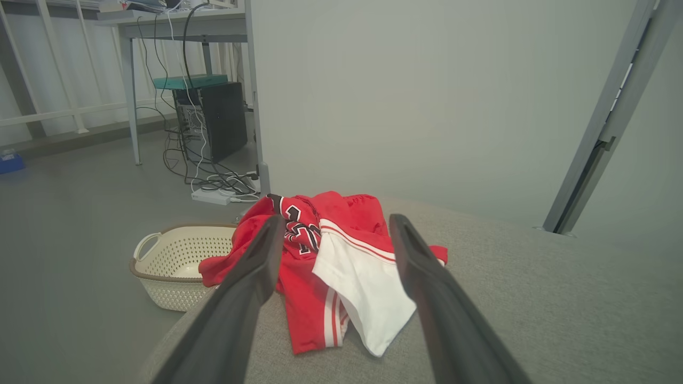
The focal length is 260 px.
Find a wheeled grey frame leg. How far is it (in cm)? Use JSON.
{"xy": [126, 41], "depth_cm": 129.2}
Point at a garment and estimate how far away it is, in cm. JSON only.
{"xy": [340, 287], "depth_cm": 25.0}
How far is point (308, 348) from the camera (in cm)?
24.4
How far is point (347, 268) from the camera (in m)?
0.264
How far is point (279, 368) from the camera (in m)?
0.235
